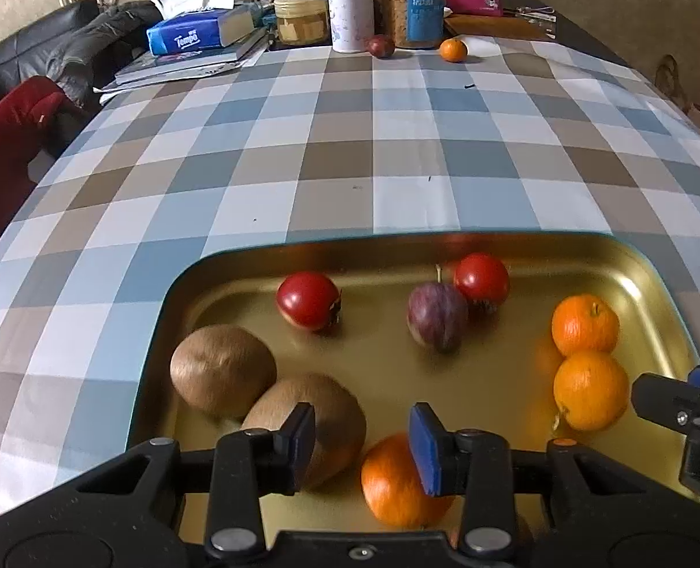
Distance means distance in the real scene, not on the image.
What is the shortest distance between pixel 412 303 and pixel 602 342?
11.1 centimetres

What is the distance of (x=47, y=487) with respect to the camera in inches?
7.68

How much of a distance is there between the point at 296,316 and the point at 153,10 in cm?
116.4

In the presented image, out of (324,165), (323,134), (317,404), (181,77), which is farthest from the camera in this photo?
(181,77)

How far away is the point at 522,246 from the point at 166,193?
1.024ft

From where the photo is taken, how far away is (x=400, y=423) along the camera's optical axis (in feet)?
0.71

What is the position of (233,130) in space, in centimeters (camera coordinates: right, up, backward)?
(-12.8, 16.9, -44.1)

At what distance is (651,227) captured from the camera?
304 millimetres

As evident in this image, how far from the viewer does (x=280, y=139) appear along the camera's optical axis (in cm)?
41.7

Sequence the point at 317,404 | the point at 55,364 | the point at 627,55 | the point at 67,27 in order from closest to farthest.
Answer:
1. the point at 317,404
2. the point at 55,364
3. the point at 67,27
4. the point at 627,55

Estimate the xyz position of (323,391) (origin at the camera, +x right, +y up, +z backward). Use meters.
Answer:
(-0.012, -0.047, -0.186)

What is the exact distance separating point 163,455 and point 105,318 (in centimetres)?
23.9

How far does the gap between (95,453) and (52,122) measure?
58.3cm

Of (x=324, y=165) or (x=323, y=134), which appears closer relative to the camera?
(x=324, y=165)

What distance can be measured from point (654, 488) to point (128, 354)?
11.28 inches

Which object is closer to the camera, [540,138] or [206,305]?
[206,305]

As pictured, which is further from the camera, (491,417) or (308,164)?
(308,164)

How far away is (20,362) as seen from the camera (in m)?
0.26

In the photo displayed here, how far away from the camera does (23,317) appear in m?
0.29

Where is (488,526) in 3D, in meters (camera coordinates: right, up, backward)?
(0.023, -0.039, -0.060)

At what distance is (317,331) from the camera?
0.26 m

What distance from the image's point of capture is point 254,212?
340 millimetres

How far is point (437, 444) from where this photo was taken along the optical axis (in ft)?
0.34
